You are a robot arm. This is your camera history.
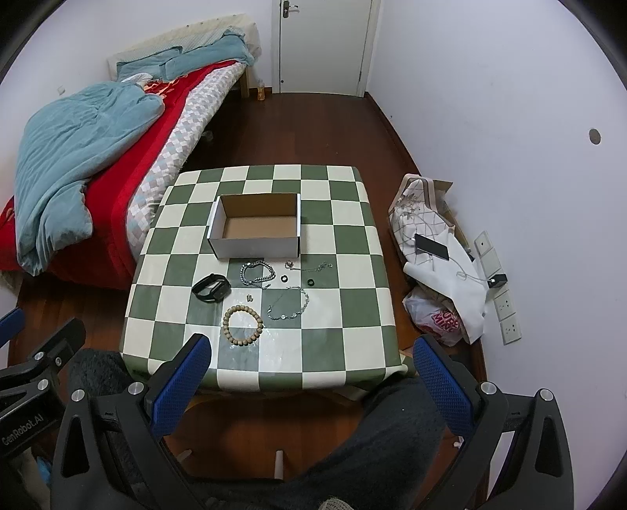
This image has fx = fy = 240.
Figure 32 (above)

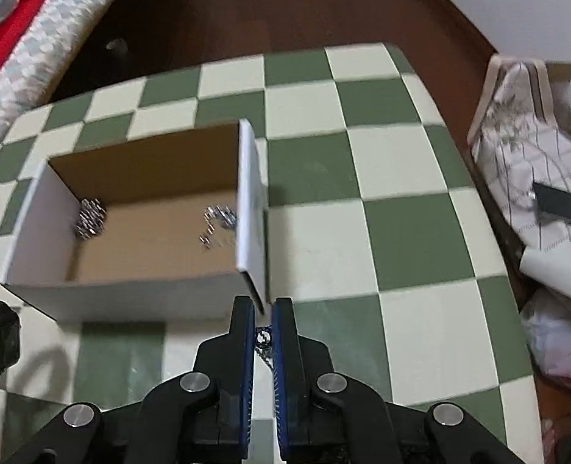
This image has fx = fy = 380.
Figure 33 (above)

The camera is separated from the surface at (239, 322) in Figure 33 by 0.102 metres.
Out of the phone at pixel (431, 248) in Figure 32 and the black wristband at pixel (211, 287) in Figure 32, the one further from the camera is the phone.
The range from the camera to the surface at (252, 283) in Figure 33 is 0.203 metres.
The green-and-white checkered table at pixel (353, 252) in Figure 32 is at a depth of 0.508 metres.
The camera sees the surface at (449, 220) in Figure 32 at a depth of 0.925 metres.
